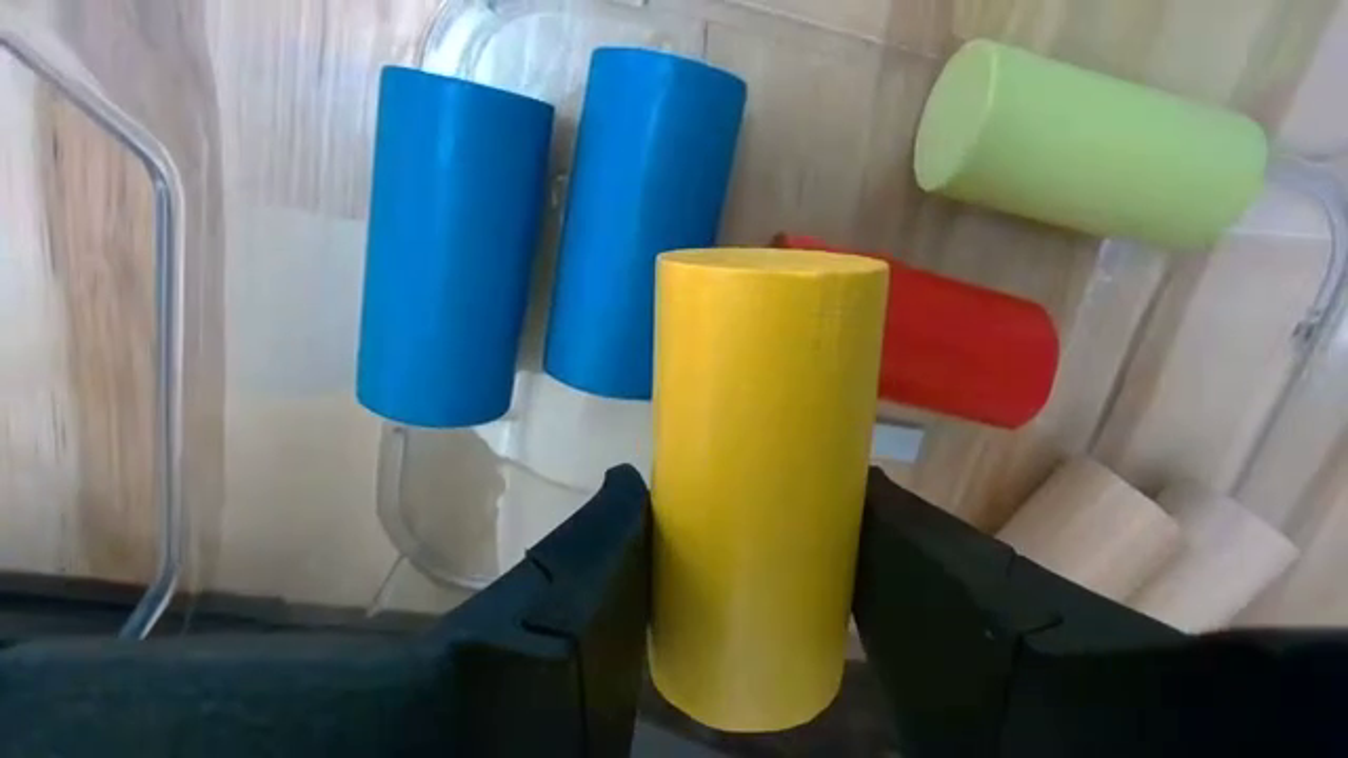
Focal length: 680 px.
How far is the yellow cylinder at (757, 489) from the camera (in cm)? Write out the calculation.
Actual size ≈ 2.8 cm
Endpoints: (650, 486), (865, 494)
Size in pixels = sqrt((865 - 650)^2 + (494 - 486)^2) = 215 px
Depth = focal length * actual size / size in pixels = 680 * 2.8 / 215 = 8.9 cm
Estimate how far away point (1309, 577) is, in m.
0.209
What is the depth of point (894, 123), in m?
0.151
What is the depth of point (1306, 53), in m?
0.157
